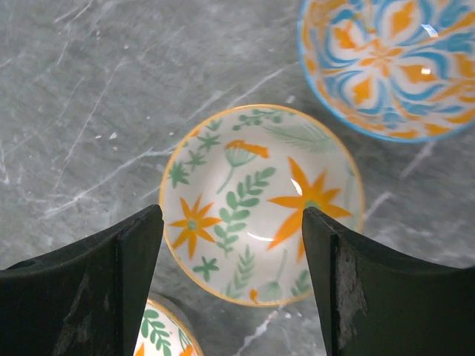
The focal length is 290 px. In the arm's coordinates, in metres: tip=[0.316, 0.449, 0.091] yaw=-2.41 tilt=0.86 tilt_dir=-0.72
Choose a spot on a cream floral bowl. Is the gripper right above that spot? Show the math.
Cream floral bowl: pixel (241, 178)
Where the gripper would land: (251, 195)
Offset right in the image: about -0.008 m
Offset up in the image: about 0.012 m
Image right, in the arm's axes = (cos(yaw), sin(yaw)) = (cos(-2.41), sin(-2.41)) = (-0.744, -0.668)
Image up, in the arm's axes = (-sin(yaw), cos(yaw)) = (0.668, -0.744)
Move = offset right * image right + offset up * image up = -0.008 * (-0.744, -0.668) + 0.012 * (0.668, -0.744) = (0.014, -0.004) m
Goal = tip + move = (0.316, 0.449) + (0.014, -0.004) = (0.330, 0.445) m
Length of the move = sqrt(0.014^2 + (-0.004)^2) = 0.015 m
Lined up (within 0.02 m)? 0.015 < 0.02, so yes
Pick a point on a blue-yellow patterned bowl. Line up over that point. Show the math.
Blue-yellow patterned bowl: pixel (388, 63)
Where the gripper would land: (251, 195)
Offset right in the image: about 0.097 m
Offset up in the image: about 0.094 m
Image right, in the arm's axes = (cos(yaw), sin(yaw)) = (cos(-2.41), sin(-2.41)) = (-0.744, -0.668)
Image up, in the arm's axes = (-sin(yaw), cos(yaw)) = (0.668, -0.744)
Move = offset right * image right + offset up * image up = 0.097 * (-0.744, -0.668) + 0.094 * (0.668, -0.744) = (-0.009, -0.135) m
Goal = tip + move = (0.316, 0.449) + (-0.009, -0.135) = (0.307, 0.314) m
Length of the move = sqrt((-0.009)^2 + (-0.135)^2) = 0.135 m
Already lined up (within 0.02 m)? 0.135 >= 0.02, so no
